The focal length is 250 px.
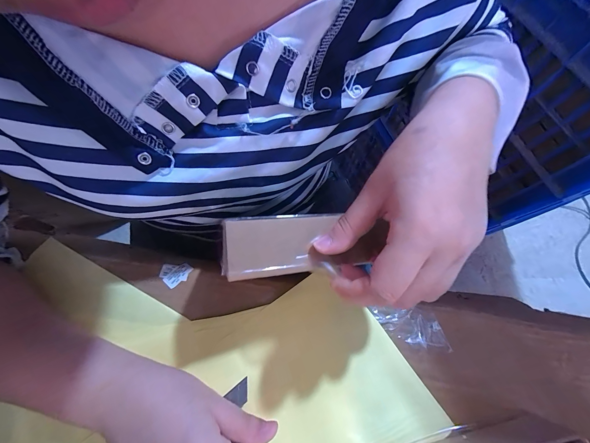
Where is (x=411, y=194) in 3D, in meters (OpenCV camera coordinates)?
(0.067, -0.016, 0.143)

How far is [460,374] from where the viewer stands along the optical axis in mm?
247

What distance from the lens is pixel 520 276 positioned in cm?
107.3

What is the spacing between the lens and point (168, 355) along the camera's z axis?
239 mm

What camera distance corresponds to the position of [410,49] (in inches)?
8.17

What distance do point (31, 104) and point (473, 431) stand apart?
43.1cm

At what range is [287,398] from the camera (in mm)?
228

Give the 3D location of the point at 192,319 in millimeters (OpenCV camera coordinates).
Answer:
(-104, 100, 253)

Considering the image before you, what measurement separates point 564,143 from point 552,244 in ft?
3.603

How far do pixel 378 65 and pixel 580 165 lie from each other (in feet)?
1.331

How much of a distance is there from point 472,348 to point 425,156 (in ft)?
0.739

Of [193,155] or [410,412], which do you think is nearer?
[193,155]

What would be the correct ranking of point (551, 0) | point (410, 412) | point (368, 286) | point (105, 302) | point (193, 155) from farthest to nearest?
point (551, 0)
point (105, 302)
point (410, 412)
point (193, 155)
point (368, 286)

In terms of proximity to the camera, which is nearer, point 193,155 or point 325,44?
point 325,44

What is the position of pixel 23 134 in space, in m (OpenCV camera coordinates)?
(-0.178, -0.057, 0.164)

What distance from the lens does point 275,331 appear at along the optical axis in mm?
250

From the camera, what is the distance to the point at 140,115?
0.176 meters

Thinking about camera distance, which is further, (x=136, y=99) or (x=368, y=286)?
(x=136, y=99)

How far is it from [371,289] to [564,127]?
46.2 cm

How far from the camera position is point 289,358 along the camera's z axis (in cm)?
24.2

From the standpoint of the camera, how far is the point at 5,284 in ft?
0.766

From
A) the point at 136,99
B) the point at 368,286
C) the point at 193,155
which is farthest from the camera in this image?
the point at 193,155

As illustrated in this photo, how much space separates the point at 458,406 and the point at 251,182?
28.6 cm
